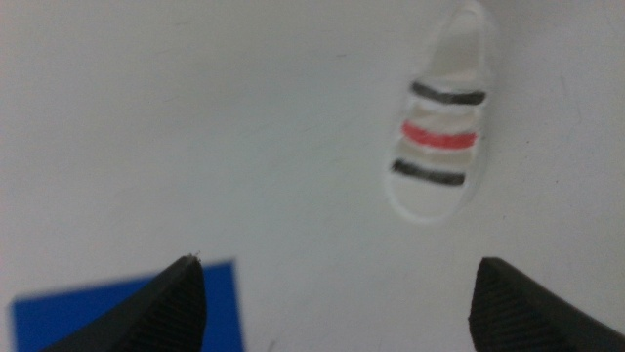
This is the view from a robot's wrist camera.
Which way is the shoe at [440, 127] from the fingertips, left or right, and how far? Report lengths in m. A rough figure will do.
0.07 m to the right

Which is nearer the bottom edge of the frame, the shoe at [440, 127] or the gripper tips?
the gripper tips

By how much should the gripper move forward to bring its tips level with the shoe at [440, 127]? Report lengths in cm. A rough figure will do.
14 cm

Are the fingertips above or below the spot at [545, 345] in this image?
above

